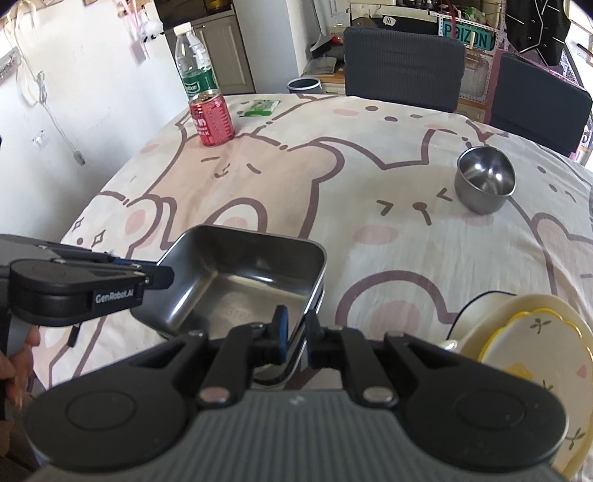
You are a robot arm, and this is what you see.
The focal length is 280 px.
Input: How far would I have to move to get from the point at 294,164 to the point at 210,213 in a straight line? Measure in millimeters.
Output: 138
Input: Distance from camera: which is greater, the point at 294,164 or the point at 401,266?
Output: point at 294,164
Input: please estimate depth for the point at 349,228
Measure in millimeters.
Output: 311
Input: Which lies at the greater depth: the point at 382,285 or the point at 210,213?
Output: point at 210,213
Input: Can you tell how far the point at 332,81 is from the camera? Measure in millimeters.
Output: 1723
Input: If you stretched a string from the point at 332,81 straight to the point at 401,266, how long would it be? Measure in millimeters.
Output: 1936
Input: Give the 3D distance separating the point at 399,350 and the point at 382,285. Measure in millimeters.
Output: 199
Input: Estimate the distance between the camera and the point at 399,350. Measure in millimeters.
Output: 75
